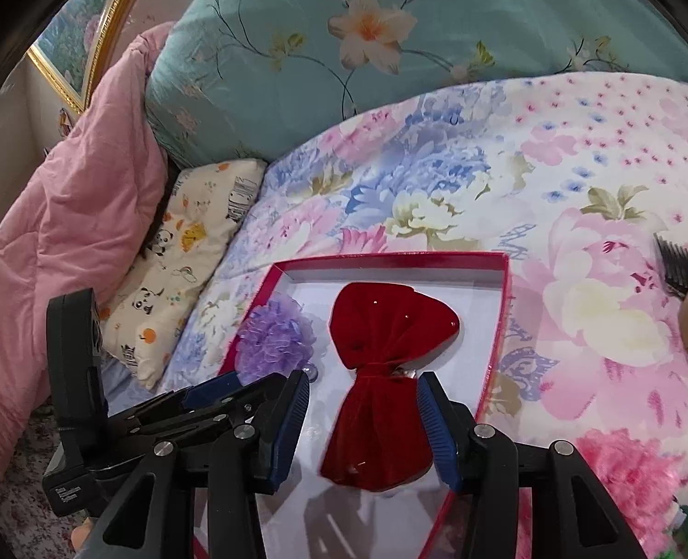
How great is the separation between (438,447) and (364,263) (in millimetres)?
150

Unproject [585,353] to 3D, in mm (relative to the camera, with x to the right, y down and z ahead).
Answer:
(124, 35, 102)

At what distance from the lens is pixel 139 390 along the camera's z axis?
39.7 centimetres

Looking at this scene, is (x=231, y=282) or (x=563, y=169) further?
(x=231, y=282)

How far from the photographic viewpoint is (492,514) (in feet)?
0.13

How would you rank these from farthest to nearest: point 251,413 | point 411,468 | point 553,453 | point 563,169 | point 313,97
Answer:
point 313,97, point 563,169, point 251,413, point 411,468, point 553,453

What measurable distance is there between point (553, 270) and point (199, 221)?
0.53 meters

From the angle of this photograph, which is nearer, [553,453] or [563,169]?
[553,453]

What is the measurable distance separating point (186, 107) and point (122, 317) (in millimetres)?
397

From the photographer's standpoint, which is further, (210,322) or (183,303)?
(183,303)

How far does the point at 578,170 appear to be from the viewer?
6.21 inches

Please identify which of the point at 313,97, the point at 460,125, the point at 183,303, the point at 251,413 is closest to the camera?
the point at 251,413

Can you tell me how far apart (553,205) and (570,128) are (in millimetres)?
103

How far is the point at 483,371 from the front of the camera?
0.13 meters

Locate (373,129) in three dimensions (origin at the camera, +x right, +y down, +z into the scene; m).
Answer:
(0.033, -0.178, 0.300)

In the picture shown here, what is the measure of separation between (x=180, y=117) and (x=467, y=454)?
636 millimetres

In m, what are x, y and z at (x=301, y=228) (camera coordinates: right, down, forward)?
(-0.051, -0.061, 0.335)

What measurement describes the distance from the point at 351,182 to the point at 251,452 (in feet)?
1.00

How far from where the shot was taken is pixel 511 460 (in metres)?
0.06

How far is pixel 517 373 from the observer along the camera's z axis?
0.12 meters

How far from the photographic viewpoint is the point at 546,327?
0.410 ft

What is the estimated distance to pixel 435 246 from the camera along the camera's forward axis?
203 mm

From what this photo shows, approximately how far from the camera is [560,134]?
176 millimetres
